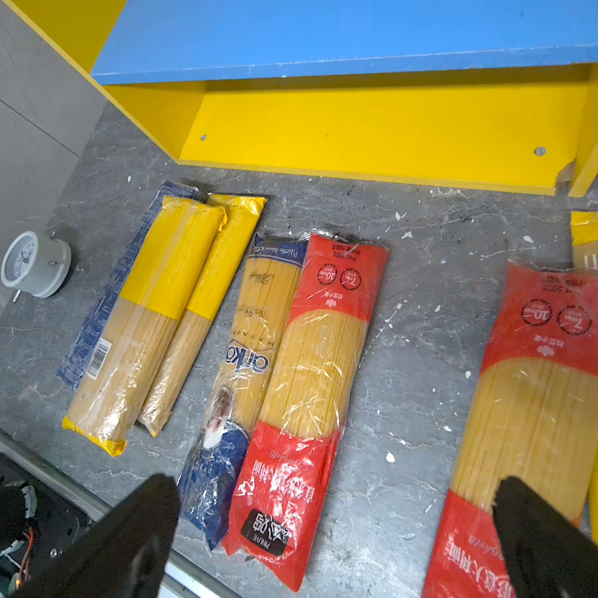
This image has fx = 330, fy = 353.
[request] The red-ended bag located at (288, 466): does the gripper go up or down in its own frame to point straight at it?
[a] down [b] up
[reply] [a] down
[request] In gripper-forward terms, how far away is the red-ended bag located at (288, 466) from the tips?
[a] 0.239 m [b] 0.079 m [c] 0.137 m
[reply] [c] 0.137 m
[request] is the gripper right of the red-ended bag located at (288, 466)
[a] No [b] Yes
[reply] [b] Yes
